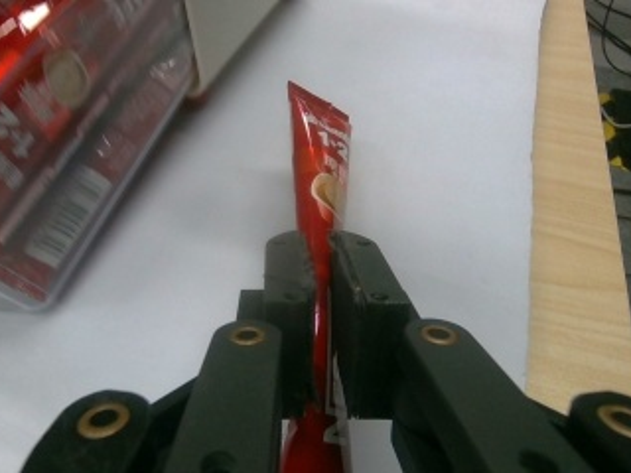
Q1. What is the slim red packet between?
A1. It is between the two dark jaws of the gripper.

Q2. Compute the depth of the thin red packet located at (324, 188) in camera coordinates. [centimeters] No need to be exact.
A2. 13 centimeters.

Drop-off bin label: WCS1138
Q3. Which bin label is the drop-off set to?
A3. It's set to WCS1138.

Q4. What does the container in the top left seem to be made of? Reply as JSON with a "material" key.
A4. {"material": "clear plastic"}

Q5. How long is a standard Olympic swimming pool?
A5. An Olympic swimming pool is 50 metres long.

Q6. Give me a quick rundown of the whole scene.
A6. A dark gripper is holding a thin, shiny red stick packet over a white surface. A clear container with red packaging sits at the top left, next to a pale boxy object. Light wood shows along the right, with some dark cables beyond it.

